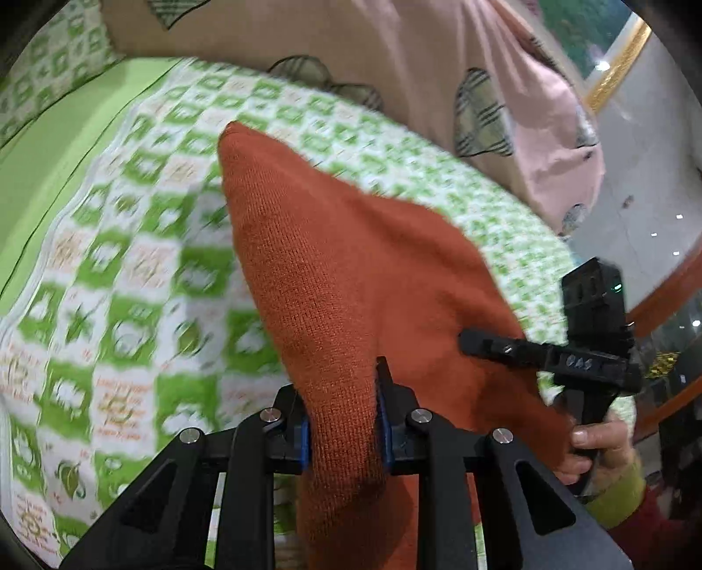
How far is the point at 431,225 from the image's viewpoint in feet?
0.73

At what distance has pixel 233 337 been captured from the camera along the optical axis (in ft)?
0.51

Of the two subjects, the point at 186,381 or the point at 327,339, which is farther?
the point at 186,381

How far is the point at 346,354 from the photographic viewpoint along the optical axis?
0.280ft

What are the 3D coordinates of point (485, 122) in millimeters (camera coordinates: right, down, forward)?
(276, -340, 402)

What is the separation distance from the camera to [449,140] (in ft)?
1.46

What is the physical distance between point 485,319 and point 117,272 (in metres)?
0.27

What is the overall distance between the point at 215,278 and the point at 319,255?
4.14 inches

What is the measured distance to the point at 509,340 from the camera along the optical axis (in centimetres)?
16.8

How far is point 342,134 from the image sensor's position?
31.7cm

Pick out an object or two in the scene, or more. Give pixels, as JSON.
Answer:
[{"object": "green-and-white patterned bedsheet", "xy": [110, 272]}, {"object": "folded orange knit garment", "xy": [338, 263]}, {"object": "tiled floor", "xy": [636, 184]}]

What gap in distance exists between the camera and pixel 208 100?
232 millimetres

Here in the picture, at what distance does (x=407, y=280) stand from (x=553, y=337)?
0.35 meters

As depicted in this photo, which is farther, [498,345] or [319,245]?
[498,345]

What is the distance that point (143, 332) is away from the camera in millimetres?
127

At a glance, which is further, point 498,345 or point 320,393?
point 498,345

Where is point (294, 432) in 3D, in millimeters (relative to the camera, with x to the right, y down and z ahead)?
(-15, 39, 70)

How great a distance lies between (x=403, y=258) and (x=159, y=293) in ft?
0.55
